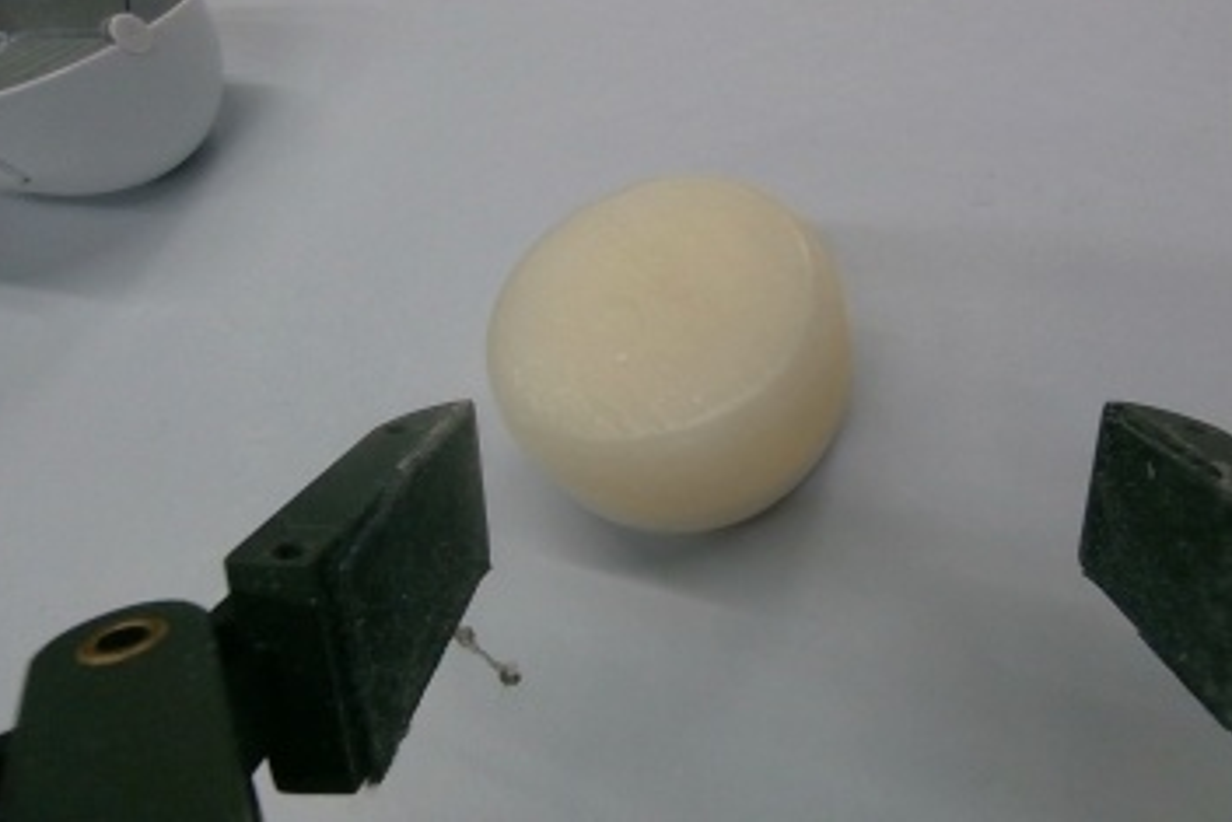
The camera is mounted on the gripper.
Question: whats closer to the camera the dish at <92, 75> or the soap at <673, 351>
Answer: The soap sits closer.

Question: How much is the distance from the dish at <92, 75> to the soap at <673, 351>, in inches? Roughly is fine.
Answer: Best guess: 8 inches.

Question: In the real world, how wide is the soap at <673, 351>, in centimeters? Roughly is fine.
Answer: I'd put it at 6 centimeters.

